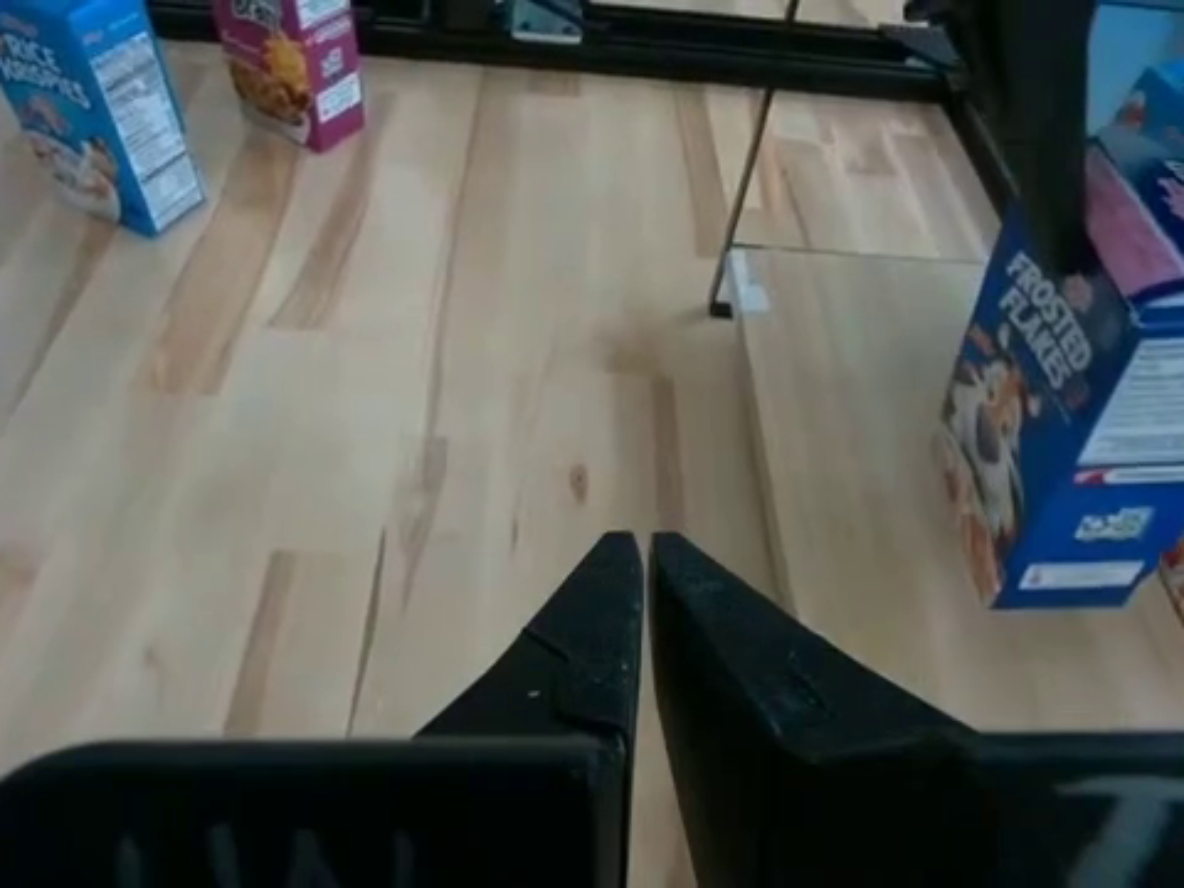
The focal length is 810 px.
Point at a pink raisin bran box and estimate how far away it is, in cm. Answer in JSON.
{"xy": [287, 38], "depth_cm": 44.7}
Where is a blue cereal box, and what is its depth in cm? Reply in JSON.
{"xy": [1126, 366], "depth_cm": 17.8}
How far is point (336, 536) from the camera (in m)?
0.337
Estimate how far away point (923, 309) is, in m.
0.389
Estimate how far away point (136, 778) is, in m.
0.035
